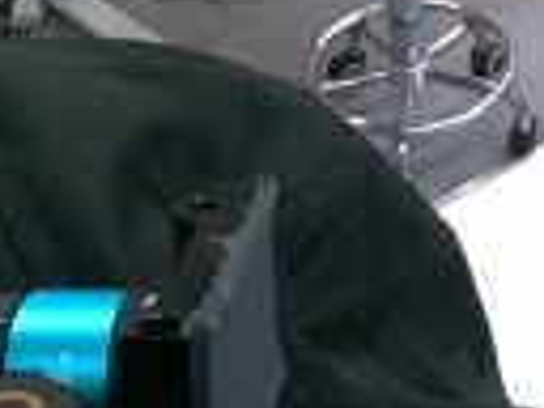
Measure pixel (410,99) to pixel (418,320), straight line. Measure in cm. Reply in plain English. It comes to 122.2 cm.
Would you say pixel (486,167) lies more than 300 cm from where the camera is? No
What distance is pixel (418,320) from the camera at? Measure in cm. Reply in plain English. It's about 17.8 cm away.
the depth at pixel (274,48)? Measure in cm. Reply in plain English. Pixel (274,48) sits about 169.6 cm away.
